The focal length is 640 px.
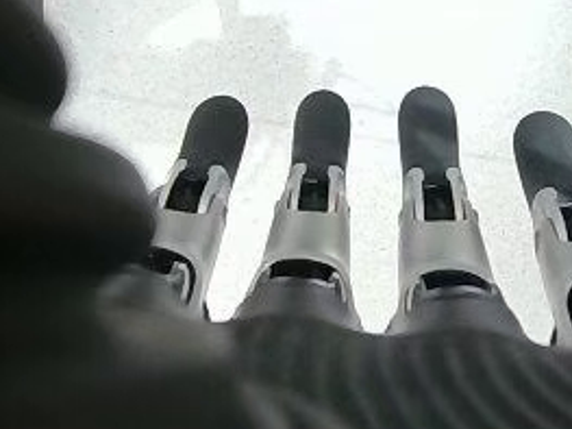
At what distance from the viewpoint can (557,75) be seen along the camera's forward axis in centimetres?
52.0

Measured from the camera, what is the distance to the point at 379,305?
2.088ft

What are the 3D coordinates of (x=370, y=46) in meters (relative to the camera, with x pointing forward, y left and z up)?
(0.530, -0.072, 0.142)

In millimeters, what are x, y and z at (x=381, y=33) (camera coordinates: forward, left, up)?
(525, -80, 152)

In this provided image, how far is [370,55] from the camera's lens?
21.01 inches

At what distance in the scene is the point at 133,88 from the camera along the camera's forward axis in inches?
22.34

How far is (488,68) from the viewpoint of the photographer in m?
0.53

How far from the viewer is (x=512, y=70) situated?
1.720ft

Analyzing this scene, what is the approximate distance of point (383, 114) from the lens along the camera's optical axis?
554 millimetres

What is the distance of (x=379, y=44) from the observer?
0.53m

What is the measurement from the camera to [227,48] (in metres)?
0.54
